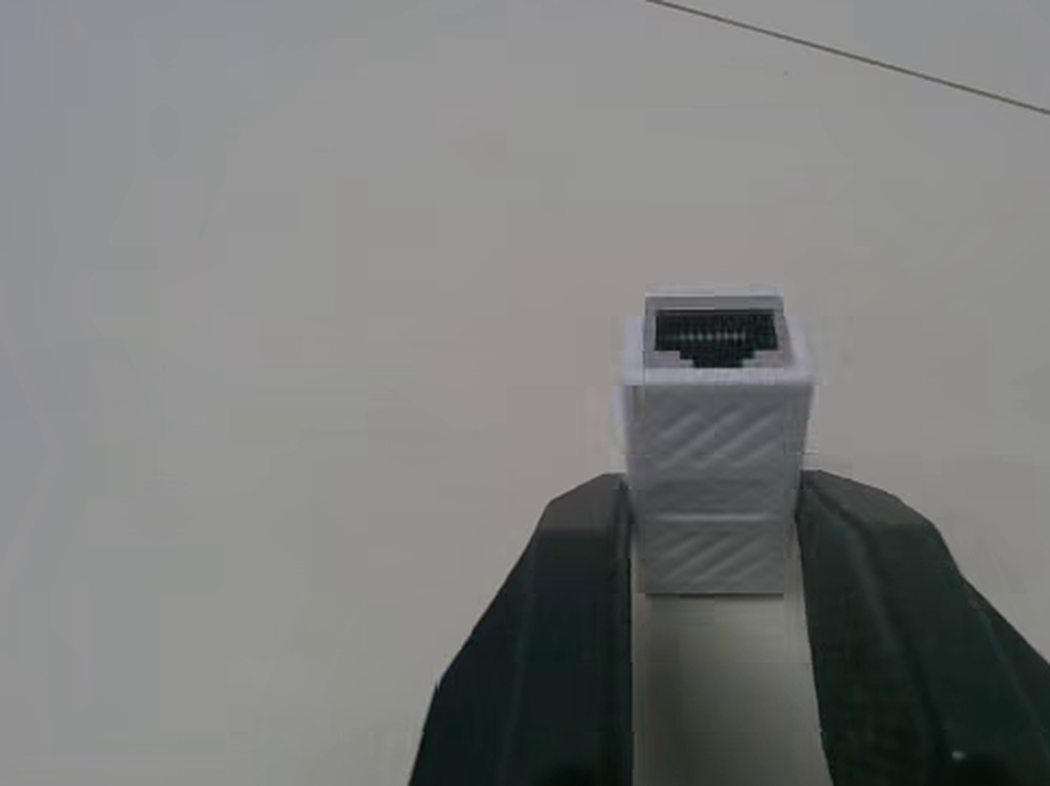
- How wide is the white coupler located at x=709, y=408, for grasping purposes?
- ~1.9 cm.
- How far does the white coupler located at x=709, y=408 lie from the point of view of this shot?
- ~8.8 cm.
